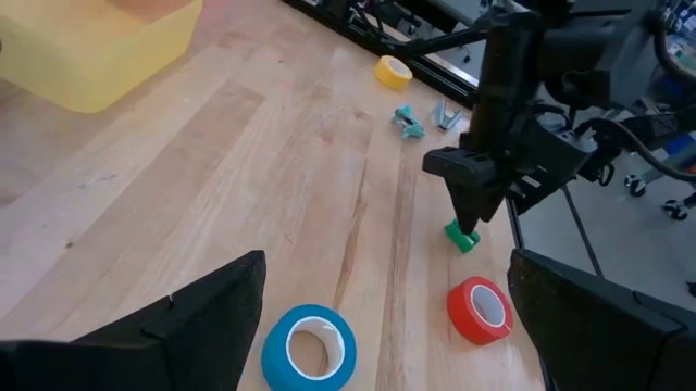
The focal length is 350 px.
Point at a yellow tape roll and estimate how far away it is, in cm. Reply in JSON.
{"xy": [393, 72], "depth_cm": 57.2}
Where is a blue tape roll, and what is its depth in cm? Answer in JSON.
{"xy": [310, 318], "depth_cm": 24.7}
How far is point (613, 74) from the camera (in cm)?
23.9
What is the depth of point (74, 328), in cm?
20.3
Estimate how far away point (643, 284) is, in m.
2.581
